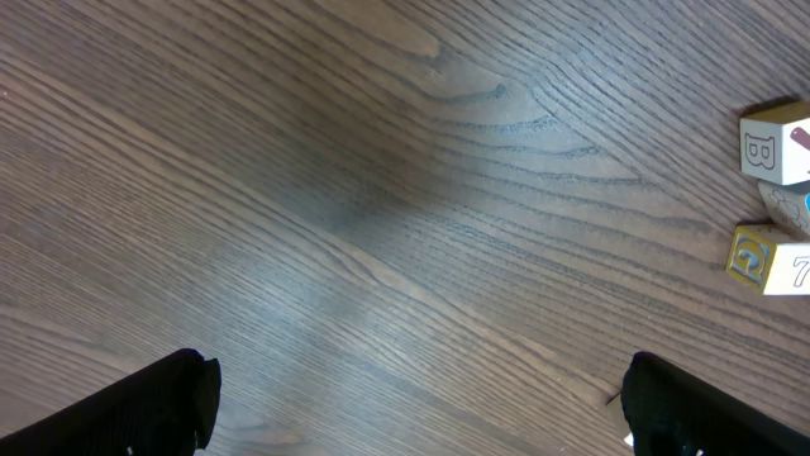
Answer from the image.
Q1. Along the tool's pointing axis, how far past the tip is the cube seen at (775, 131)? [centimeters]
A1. 12.4 cm more.

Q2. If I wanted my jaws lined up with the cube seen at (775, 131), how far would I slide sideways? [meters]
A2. Close to 0.175 m to the right.

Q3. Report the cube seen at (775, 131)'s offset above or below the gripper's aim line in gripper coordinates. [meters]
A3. Shift 0.029 m up.

